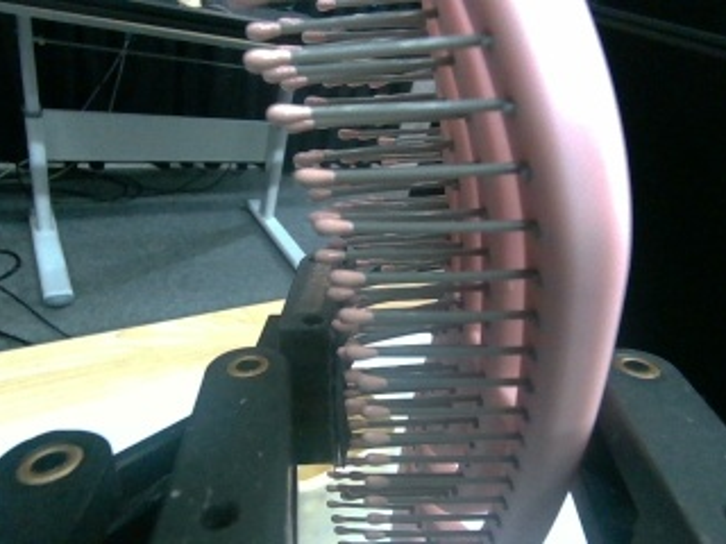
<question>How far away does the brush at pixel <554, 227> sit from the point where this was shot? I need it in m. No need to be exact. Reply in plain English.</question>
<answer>Maybe 0.06 m.</answer>
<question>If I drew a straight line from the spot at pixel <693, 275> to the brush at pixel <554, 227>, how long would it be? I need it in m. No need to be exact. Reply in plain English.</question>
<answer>I'd say 1.19 m.</answer>
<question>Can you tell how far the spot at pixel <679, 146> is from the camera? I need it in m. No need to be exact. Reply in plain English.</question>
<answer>That's 1.03 m.</answer>
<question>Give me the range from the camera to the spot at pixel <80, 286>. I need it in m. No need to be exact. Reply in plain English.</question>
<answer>Looks like 1.37 m.</answer>
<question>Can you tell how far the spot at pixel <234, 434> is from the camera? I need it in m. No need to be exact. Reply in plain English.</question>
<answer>It's 0.06 m away.</answer>
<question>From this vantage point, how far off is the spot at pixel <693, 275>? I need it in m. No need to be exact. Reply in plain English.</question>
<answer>It's 1.03 m away.</answer>
